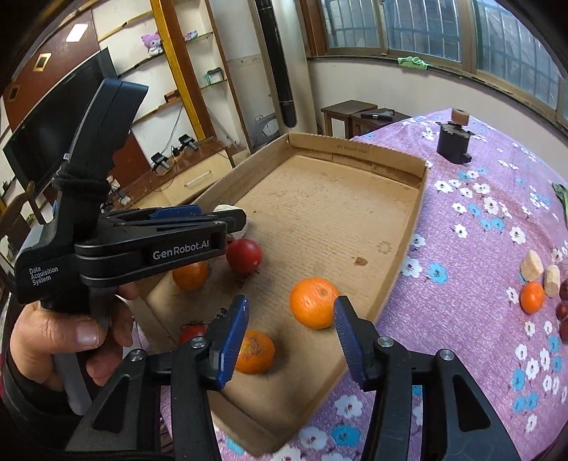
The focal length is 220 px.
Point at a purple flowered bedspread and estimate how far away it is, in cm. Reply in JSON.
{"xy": [448, 309], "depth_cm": 14.6}
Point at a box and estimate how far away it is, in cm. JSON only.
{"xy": [332, 209], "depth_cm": 22.8}
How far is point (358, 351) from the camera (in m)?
0.07
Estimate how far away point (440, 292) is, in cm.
15.8
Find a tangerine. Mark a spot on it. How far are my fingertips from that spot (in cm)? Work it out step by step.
Where the fingertips would meet: at (291, 304), depth ≈ 12.9 cm
Tangerine: at (312, 296), depth ≈ 13.7 cm
Ahead = object depth − fingertip depth = 13.7 − 12.9 = 0.8 cm
Right of the fingertips ≈ 1.4 cm
Down from the fingertips ≈ -0.3 cm
Total distance = √(ahead² + right² + down²) = √(0.8² + 1.4² + (-0.3)²) = 1.6 cm
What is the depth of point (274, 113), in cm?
189.1
